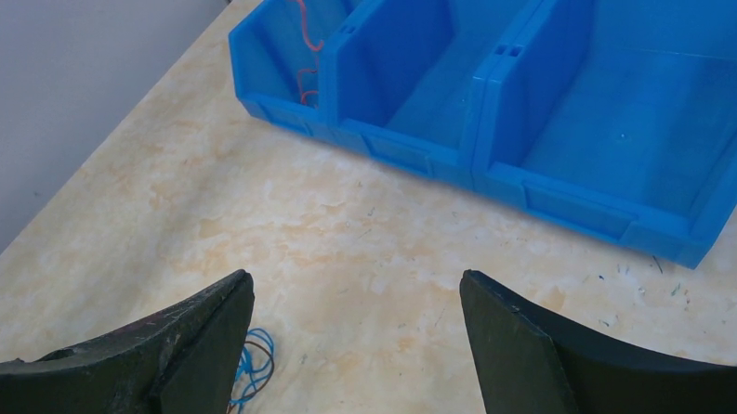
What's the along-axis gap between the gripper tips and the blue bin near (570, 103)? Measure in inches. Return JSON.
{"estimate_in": 9.6}

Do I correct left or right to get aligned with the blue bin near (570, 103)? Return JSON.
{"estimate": "right"}

